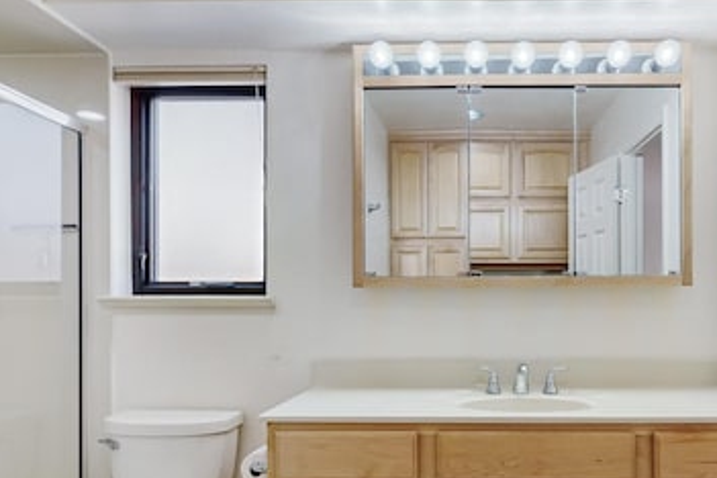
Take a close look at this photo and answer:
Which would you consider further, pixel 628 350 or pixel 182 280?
pixel 182 280

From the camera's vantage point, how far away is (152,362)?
2.30m

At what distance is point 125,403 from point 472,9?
1799 millimetres

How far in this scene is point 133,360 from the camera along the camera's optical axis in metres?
2.31

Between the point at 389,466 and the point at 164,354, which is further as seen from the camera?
the point at 164,354

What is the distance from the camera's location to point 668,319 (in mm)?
2053

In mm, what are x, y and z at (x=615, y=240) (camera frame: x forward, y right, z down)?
(2036, 883, 5)

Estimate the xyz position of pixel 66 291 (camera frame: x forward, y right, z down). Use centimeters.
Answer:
(236, -105, 20)

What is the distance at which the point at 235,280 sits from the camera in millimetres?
2424

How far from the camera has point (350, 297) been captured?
2.23 meters

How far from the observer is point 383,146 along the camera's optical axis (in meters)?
2.19

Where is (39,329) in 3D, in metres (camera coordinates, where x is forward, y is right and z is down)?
(2.25, -1.09, 0.33)

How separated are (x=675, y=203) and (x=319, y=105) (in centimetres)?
129

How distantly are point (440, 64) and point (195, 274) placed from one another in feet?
3.95

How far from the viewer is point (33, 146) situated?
2264 millimetres

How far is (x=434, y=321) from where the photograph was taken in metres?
2.17

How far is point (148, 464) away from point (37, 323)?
647 millimetres

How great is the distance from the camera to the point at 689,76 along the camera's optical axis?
2.04 m

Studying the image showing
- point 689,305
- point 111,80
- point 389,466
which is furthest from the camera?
point 111,80

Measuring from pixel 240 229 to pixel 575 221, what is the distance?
1249 mm

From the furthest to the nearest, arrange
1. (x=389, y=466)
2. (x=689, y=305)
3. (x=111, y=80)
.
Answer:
1. (x=111, y=80)
2. (x=689, y=305)
3. (x=389, y=466)

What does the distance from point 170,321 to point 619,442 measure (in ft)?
5.21

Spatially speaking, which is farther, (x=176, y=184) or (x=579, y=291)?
(x=176, y=184)
